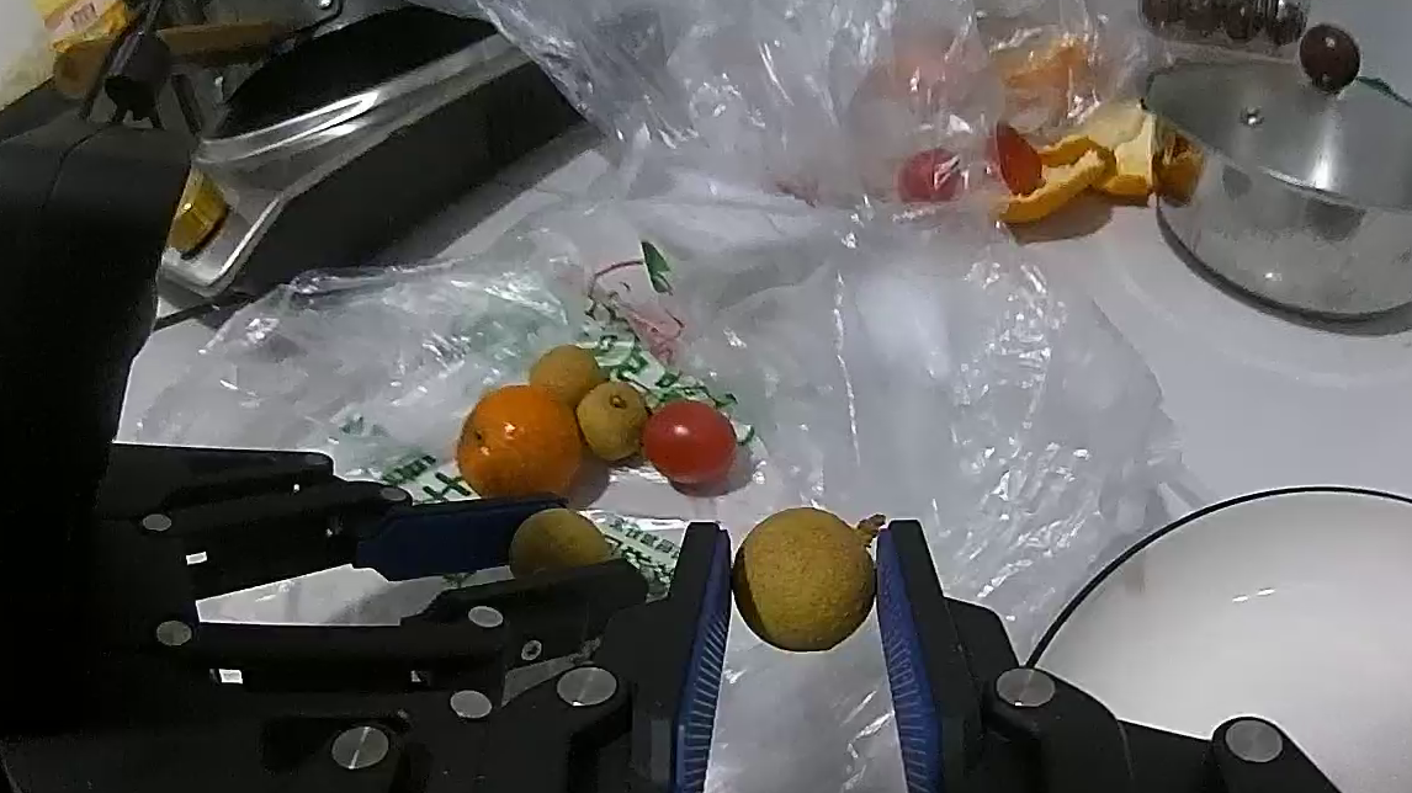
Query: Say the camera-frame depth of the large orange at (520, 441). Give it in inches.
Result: 8.4in
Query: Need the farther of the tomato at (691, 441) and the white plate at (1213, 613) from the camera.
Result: the tomato
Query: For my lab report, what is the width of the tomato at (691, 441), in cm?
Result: 2.8cm
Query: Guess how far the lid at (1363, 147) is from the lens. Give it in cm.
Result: 27.8cm
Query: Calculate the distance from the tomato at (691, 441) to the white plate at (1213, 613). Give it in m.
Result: 0.154m
